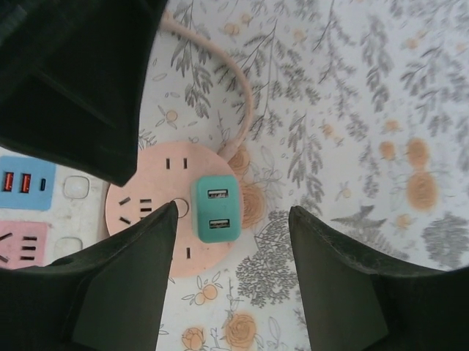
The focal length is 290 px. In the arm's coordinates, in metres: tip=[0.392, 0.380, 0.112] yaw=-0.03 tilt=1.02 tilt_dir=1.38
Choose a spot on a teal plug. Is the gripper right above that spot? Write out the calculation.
Teal plug: pixel (216, 208)
Going straight down, the gripper lands at: (222, 211)
Offset right in the image: about -0.004 m
Offset up in the image: about 0.002 m
Image right, in the arm's axes = (cos(yaw), sin(yaw)) = (cos(-0.03), sin(-0.03)) = (1.000, -0.030)
Image up, in the arm's axes = (-sin(yaw), cos(yaw)) = (0.030, 1.000)
Move = offset right * image right + offset up * image up = -0.004 * (1.000, -0.030) + 0.002 * (0.030, 1.000) = (-0.004, 0.002) m
Goal = tip + move = (0.392, 0.380) + (-0.004, 0.002) = (0.388, 0.382) m
Length of the move = sqrt((-0.004)^2 + 0.002^2) = 0.004 m
Lined up (within 0.02 m)? 0.004 < 0.02, so yes
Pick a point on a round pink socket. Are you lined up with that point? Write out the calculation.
Round pink socket: pixel (147, 190)
Going straight down, the gripper lands at: (222, 211)
Offset right in the image: about -0.046 m
Offset up in the image: about 0.015 m
Image right, in the arm's axes = (cos(yaw), sin(yaw)) = (cos(-0.03), sin(-0.03)) = (1.000, -0.030)
Image up, in the arm's axes = (-sin(yaw), cos(yaw)) = (0.030, 1.000)
Move = offset right * image right + offset up * image up = -0.046 * (1.000, -0.030) + 0.015 * (0.030, 1.000) = (-0.046, 0.016) m
Goal = tip + move = (0.392, 0.380) + (-0.046, 0.016) = (0.346, 0.396) m
Length of the move = sqrt((-0.046)^2 + 0.016^2) = 0.049 m
Lined up (within 0.02 m)? 0.049 >= 0.02, so no
